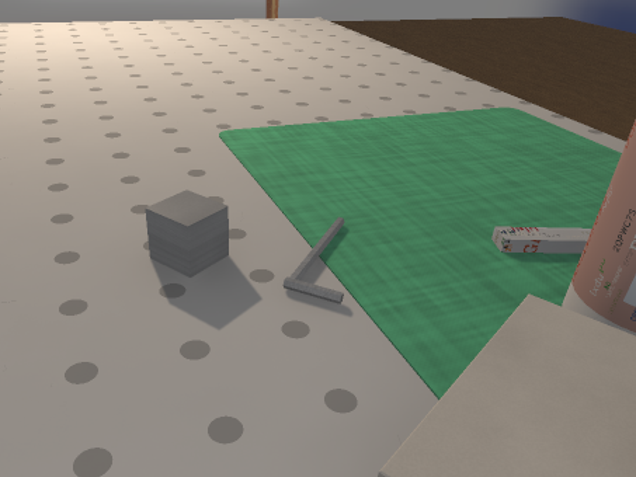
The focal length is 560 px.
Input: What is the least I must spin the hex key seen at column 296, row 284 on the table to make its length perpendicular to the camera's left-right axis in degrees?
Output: Approx. 18 degrees.
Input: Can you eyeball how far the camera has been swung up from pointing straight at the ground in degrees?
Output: Approx. 61 degrees.
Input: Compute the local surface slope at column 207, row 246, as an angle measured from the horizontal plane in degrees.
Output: Approx. 90 degrees.
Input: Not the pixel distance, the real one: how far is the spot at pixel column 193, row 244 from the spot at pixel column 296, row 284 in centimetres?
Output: Approx. 5.4 cm.
